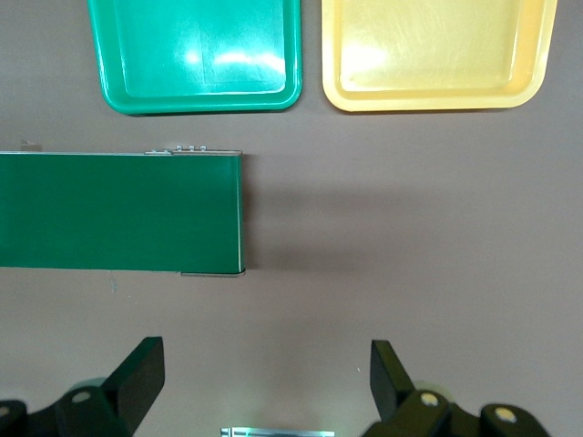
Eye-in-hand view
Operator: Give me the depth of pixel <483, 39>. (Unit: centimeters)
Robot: 43.1 centimeters
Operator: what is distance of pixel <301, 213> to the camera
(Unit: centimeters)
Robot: 50.1 centimeters
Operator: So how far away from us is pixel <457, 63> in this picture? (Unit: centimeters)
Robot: 43.9 centimeters
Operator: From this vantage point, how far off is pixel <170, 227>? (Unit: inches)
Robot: 17.2 inches
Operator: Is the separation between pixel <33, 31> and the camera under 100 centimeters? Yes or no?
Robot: Yes
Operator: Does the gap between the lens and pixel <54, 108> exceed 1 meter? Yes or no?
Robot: No
